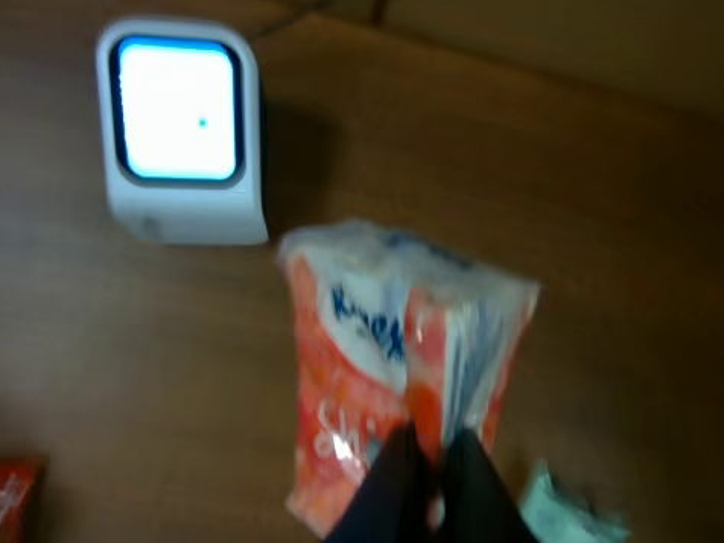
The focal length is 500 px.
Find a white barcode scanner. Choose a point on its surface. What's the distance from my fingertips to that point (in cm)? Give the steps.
Where the fingertips would meet: pixel (434, 448), depth ~ 9.5 cm
White barcode scanner: pixel (177, 64), depth ~ 28.2 cm
Ahead = object depth - fingertip depth = 28.2 - 9.5 = 18.7 cm
Right of the fingertips ~ -14.8 cm
Down from the fingertips ~ -15.2 cm
Distance = sqrt(ahead**2 + right**2 + down**2) = sqrt(18.7**2 + (-14.8)**2 + (-15.2)**2) = 28.3 cm
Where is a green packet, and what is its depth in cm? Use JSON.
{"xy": [563, 520], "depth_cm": 36.8}
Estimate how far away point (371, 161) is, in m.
0.386
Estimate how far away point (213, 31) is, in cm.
28.8
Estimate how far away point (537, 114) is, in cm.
41.9
